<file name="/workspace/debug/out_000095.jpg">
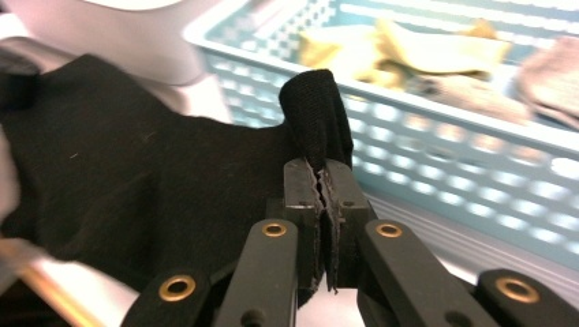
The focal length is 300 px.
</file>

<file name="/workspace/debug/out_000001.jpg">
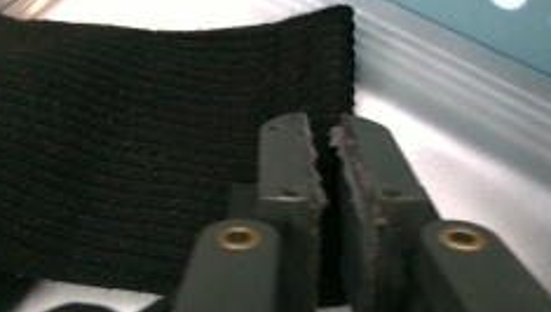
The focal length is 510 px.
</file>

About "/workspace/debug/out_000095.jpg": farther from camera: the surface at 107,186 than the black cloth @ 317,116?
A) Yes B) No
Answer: A
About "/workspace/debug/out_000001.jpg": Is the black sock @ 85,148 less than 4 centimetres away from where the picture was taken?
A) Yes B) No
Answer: B
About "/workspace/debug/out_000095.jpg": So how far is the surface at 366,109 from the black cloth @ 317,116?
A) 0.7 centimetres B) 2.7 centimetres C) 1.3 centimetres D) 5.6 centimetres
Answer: D
